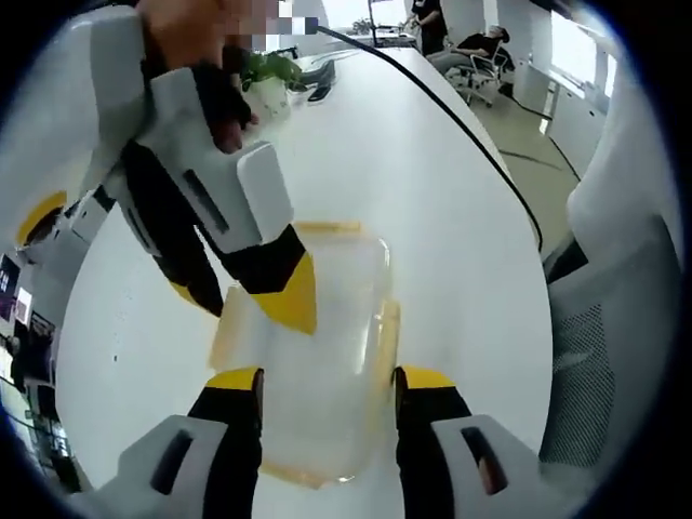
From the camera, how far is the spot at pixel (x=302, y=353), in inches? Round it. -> 8 in
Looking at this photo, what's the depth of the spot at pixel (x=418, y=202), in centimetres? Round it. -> 26 cm
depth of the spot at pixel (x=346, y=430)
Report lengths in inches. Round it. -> 6 in
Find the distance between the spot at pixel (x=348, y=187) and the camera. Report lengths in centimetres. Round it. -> 29 cm
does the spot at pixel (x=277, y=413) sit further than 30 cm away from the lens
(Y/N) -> N
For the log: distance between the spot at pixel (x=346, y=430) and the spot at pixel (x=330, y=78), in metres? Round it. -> 0.82 m
